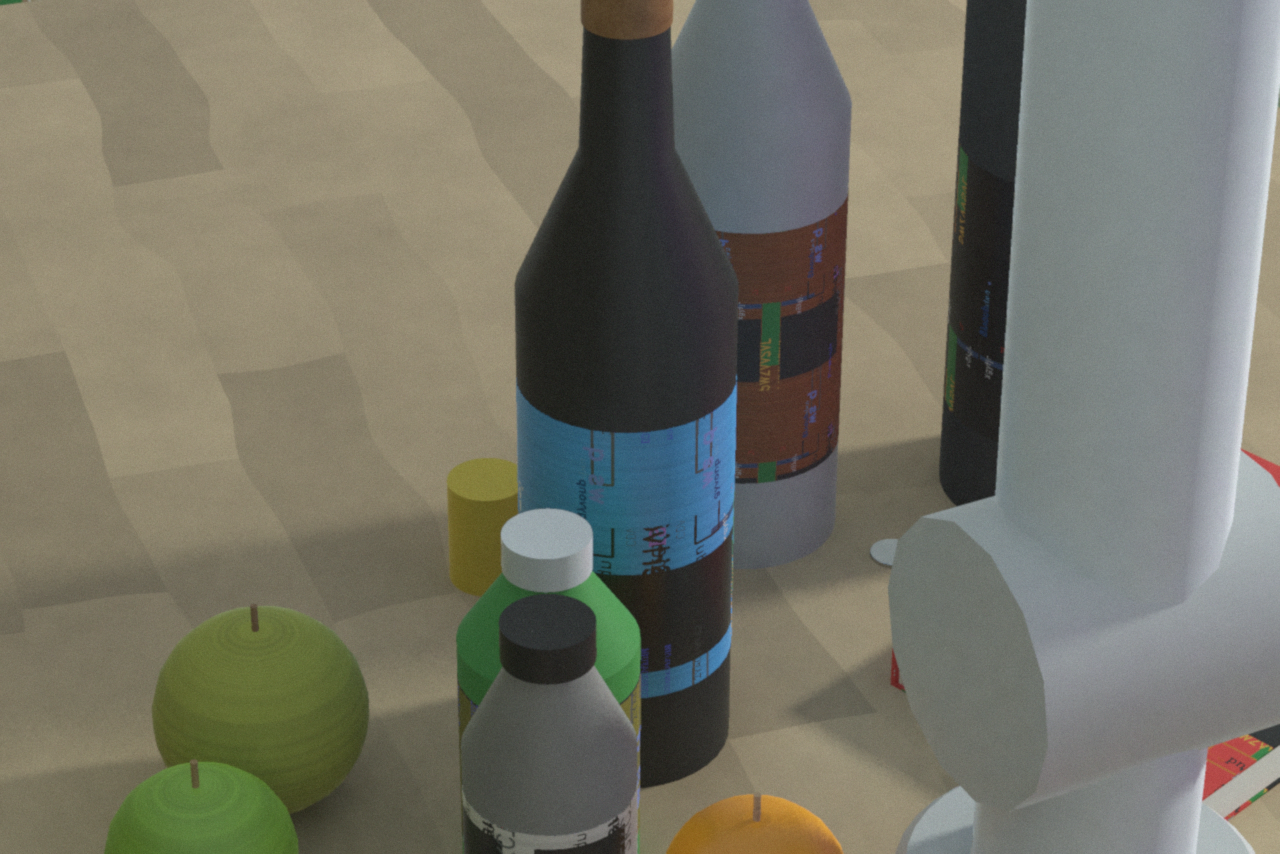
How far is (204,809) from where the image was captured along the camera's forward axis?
1108 mm

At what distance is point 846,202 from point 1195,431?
31.1cm

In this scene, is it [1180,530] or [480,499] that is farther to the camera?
[480,499]

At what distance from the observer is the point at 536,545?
1102mm

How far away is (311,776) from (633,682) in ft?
0.407

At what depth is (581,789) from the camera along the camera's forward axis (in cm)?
103.9

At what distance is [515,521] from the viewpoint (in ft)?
3.656

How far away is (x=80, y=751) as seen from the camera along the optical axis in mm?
1230

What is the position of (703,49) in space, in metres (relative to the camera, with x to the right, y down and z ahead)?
(0.023, -0.138, 1.236)

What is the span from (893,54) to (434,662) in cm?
57.2

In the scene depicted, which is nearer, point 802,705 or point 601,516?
point 601,516

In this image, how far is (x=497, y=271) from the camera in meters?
1.536

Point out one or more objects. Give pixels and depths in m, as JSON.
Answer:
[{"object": "bottle", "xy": [549, 742], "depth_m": 1.036}]

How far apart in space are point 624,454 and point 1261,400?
408 millimetres

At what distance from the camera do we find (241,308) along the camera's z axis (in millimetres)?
1507

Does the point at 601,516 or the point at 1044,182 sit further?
the point at 601,516

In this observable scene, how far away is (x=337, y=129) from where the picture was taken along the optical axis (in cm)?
165.8

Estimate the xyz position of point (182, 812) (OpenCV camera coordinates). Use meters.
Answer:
(-0.150, 0.126, 1.107)
